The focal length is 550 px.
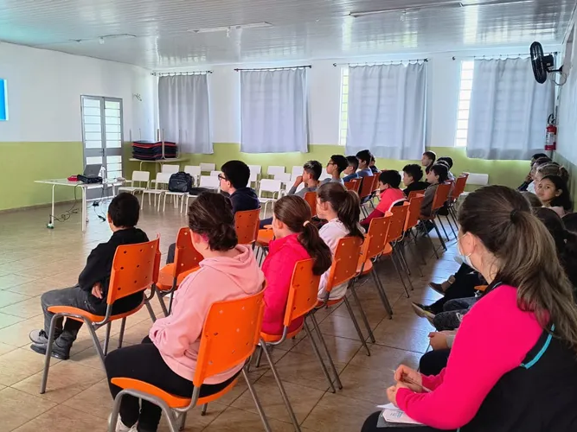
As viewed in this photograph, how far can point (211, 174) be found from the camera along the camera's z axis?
10239 mm

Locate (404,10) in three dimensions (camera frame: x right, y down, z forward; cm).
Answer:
(134, -240, 653)

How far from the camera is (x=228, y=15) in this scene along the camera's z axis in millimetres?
6738

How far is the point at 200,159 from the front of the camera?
11.9 m

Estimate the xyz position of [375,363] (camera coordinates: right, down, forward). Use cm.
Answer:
(53, 90, 340)

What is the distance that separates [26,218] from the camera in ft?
27.5

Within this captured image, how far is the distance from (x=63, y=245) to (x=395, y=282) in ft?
12.7

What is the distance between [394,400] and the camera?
1726 millimetres

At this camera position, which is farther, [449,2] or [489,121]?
[489,121]

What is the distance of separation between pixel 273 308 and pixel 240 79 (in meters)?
9.23

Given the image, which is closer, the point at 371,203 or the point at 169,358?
the point at 169,358

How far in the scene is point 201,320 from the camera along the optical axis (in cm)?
196

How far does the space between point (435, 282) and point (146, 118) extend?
8515mm

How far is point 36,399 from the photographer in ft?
8.89

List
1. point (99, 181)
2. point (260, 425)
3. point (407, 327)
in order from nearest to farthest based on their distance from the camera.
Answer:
point (260, 425), point (407, 327), point (99, 181)

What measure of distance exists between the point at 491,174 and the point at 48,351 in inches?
339

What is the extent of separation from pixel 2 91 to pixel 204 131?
418 centimetres

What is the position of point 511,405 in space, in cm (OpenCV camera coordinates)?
(57, 48, 145)

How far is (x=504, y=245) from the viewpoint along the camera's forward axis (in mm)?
1569

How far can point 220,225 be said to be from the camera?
2.12 metres

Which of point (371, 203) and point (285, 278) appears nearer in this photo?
point (285, 278)

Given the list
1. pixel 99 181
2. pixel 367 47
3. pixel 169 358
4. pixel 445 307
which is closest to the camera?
pixel 169 358

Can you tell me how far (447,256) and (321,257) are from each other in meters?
4.26
